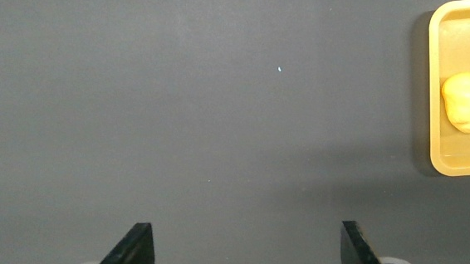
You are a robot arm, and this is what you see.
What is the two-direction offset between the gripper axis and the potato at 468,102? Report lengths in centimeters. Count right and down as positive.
[+29.8, -6.3]

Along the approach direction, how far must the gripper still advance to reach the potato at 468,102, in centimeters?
30.3

